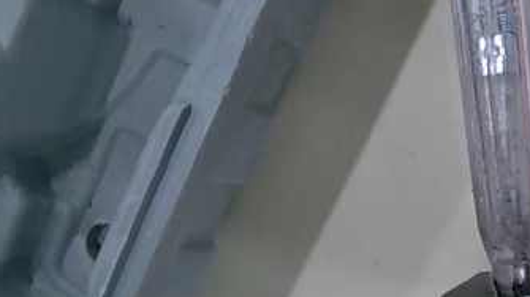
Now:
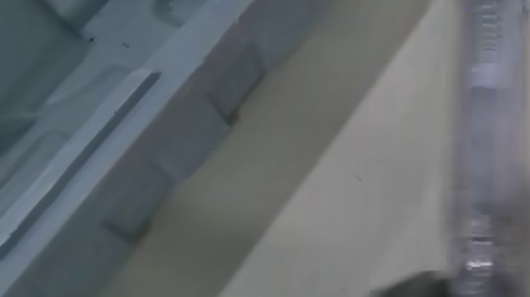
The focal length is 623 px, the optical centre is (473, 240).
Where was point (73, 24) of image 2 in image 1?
[108, 9]
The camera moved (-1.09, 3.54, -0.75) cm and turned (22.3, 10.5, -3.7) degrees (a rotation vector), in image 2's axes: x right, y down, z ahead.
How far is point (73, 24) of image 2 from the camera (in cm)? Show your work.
Same point in image 1: (108, 9)
Lens distortion: small
With the camera's turn undone = (108, 9) rotated by (-22.3, -10.5, 3.7) degrees = (-20, 221)
Parallax in y = 221 - 24 = 197 px
Pixels from centre = 221 - 240 = -19 px
Depth = (focal length · move down - pixels from centre · move ahead) / parallax = (623 · 3.54 - (-19) · (-0.75)) / 197 = (2205.42 - 14.25) / 197 = 2191.17 / 197 = 11.1 cm
